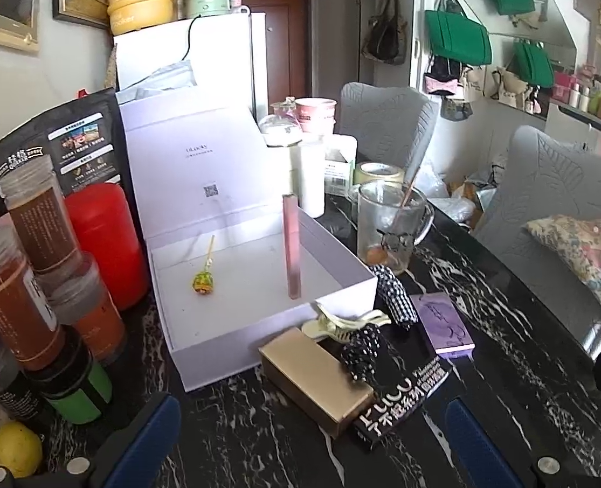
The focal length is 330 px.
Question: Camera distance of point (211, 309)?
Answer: Around 38.2 centimeters

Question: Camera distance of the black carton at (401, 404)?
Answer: Around 25.1 centimeters

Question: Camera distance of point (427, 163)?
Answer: Around 216.0 centimeters

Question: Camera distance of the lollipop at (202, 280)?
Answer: Around 39.3 centimeters

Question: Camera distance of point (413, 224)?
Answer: Around 38.8 centimeters

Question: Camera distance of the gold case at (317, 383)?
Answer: Around 25.5 centimeters

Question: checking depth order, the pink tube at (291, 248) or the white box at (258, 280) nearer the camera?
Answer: The pink tube

